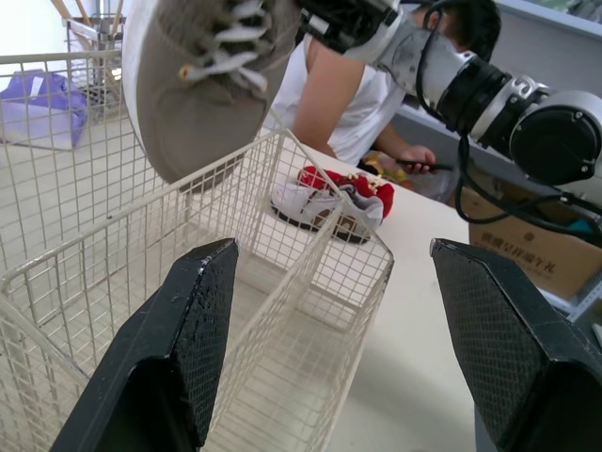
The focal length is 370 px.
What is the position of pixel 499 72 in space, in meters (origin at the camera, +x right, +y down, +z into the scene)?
(0.161, -0.126, 0.306)

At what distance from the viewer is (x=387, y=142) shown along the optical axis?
111.0cm

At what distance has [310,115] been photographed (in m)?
0.90

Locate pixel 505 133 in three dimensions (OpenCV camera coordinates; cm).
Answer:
(16.7, -7.6, 30.8)

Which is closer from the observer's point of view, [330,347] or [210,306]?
[210,306]

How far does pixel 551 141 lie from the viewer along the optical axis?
27.8cm

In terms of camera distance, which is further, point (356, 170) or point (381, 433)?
point (356, 170)

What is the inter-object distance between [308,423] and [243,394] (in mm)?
60

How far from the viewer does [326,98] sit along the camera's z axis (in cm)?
89.2

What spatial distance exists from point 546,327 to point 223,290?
0.06 metres

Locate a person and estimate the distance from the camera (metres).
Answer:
(348, 103), 0.923 metres

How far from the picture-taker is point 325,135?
921mm

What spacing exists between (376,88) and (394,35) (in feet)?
2.17

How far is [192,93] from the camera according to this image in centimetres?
23.6

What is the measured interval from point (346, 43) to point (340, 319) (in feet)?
0.91

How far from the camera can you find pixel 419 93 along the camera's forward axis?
0.34 meters

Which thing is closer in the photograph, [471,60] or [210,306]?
[210,306]

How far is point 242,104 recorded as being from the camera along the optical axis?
0.27 metres
